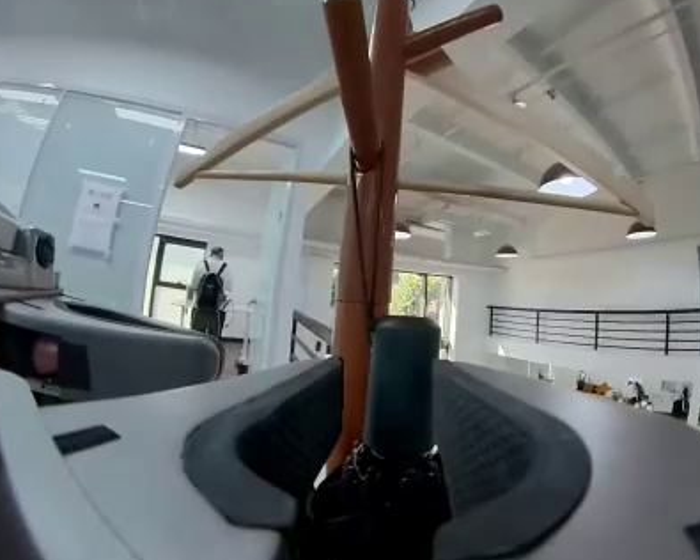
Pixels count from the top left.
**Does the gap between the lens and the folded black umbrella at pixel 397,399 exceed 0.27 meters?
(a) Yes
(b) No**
b

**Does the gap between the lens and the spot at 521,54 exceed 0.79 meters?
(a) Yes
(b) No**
a

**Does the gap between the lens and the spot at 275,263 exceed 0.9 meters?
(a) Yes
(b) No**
a

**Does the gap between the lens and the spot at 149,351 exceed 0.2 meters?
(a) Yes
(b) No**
b

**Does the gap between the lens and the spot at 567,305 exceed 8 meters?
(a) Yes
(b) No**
b

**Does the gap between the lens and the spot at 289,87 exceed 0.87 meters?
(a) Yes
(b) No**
a

